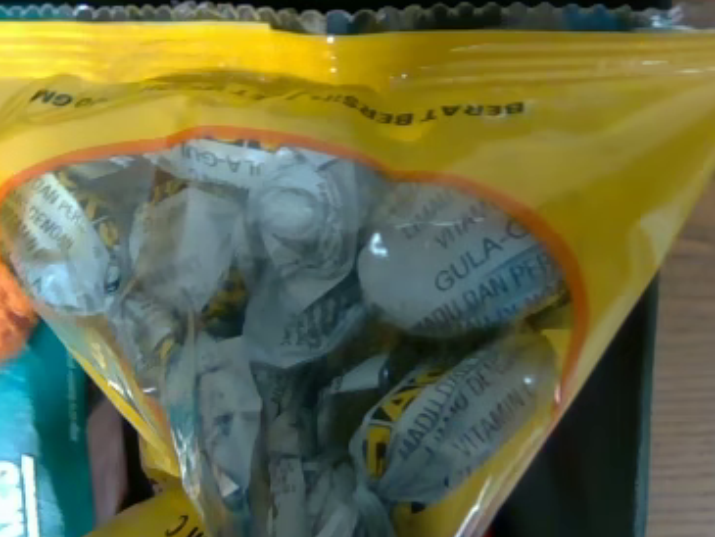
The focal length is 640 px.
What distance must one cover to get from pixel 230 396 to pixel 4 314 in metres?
0.09

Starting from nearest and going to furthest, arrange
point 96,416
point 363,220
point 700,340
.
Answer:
point 363,220, point 96,416, point 700,340

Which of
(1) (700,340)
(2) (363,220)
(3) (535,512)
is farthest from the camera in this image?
(1) (700,340)

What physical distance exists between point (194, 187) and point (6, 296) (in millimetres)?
83

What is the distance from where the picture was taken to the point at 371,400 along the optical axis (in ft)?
0.23

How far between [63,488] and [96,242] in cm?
9.0

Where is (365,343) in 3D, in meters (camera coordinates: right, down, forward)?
(0.001, 0.008, 0.071)

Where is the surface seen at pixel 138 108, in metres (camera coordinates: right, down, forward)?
(-0.026, -0.019, 0.075)

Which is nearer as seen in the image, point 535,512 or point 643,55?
point 643,55

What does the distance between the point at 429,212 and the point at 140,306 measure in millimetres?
36

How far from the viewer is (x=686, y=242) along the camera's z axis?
20.9 centimetres

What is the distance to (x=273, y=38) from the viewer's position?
0.254ft

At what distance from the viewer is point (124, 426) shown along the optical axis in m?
0.15

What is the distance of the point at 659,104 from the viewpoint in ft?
0.26

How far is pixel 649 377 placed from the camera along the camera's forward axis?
0.403 feet

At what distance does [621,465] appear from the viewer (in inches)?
5.12

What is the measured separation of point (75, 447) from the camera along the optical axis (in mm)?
141

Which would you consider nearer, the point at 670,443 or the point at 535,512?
the point at 535,512

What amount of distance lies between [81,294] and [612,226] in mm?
65

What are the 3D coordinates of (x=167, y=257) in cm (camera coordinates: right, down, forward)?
(-2.2, -0.1, 7.3)

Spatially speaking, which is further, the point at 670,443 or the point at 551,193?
the point at 670,443

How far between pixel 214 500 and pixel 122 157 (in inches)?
1.61

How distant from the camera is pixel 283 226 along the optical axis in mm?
70
